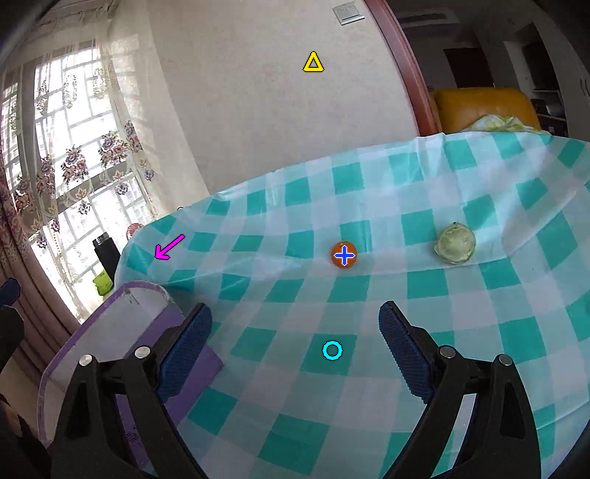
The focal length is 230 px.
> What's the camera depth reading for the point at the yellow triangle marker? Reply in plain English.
The camera is 24.1 inches from the point at the yellow triangle marker.
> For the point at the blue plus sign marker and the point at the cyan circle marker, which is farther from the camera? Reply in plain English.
The point at the blue plus sign marker, I'd say.
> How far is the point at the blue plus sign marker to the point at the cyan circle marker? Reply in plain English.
~6.5 inches
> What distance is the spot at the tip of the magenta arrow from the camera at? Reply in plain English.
It's 16.4 inches away.
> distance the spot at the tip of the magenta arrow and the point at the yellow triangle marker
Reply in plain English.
Around 31.1 inches, point to point.
